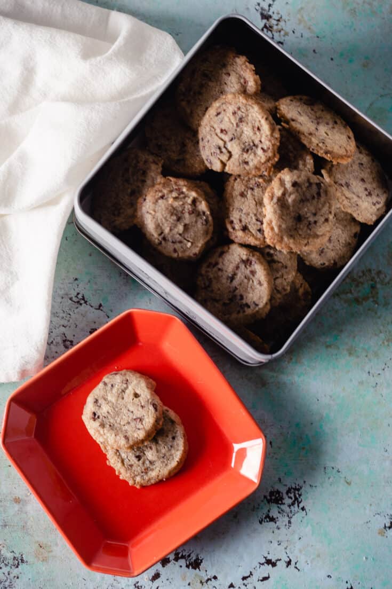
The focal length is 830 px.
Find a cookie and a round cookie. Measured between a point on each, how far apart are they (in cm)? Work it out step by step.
Cookie: pixel (213, 81), depth: about 56.4 cm
Round cookie: pixel (124, 188), depth: about 56.5 cm
Offset in the image plane: about 9.5 cm
Depth offset = 56.5 - 56.4 = 0.1 cm
Straight-line distance = sqrt(offset in the image plane^2 + depth offset^2) = sqrt(9.5^2 + 0.1^2) = 9.5 cm
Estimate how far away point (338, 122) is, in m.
0.558
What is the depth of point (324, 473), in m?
0.629
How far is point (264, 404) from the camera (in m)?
0.625
